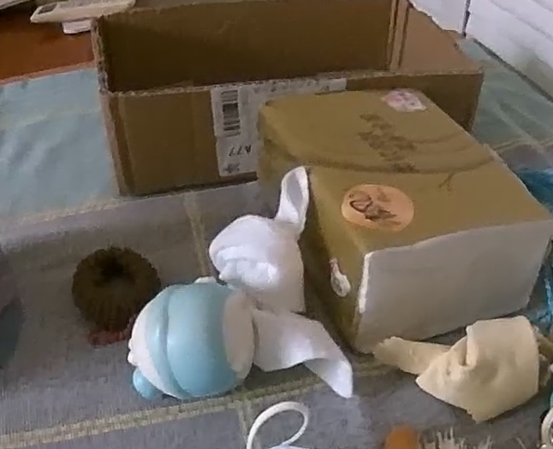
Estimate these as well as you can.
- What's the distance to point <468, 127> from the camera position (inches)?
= 15.5
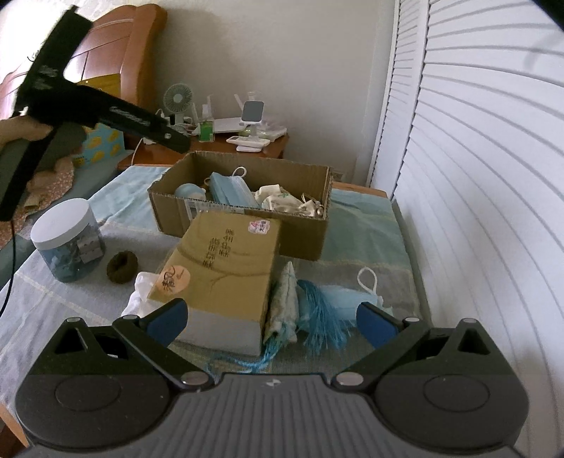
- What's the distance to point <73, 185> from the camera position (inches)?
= 25.1
